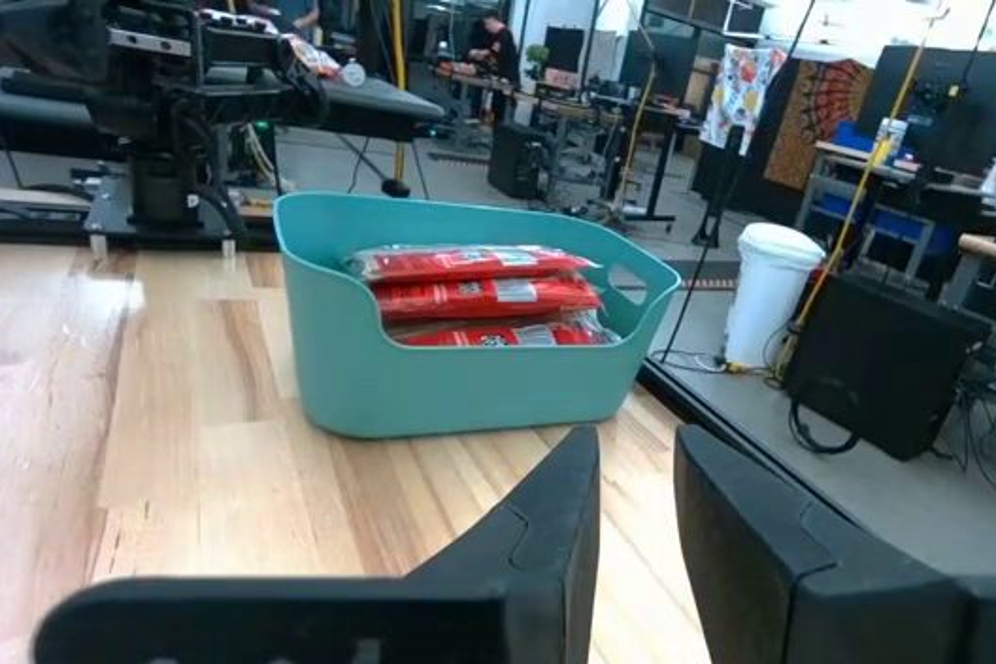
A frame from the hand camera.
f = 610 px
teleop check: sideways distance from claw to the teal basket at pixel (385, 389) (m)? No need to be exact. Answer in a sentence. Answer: The horizontal offset in the image from the tool tip to the teal basket is 0.13m left.
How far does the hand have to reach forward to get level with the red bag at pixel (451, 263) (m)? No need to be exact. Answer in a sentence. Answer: In the gripper's forward direction, the gap from the tips to the red bag at pixel (451, 263) measures 0.33m.
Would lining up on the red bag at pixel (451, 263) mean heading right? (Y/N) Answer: N.
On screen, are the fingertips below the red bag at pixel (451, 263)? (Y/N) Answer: Y.
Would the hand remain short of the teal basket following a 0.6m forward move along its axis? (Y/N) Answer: N.
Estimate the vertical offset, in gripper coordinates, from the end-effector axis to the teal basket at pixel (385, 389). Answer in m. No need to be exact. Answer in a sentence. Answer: The TCP, moving up or down in the gripper's own frame to center on the teal basket at pixel (385, 389), needs to go 0.10m down.
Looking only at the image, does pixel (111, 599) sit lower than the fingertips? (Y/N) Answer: Y.
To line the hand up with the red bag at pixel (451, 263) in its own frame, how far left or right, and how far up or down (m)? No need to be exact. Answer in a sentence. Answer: In the end effector's frame, pointing the fingers straight at the red bag at pixel (451, 263) calls for a shift of 0.11m left and 0.04m down.
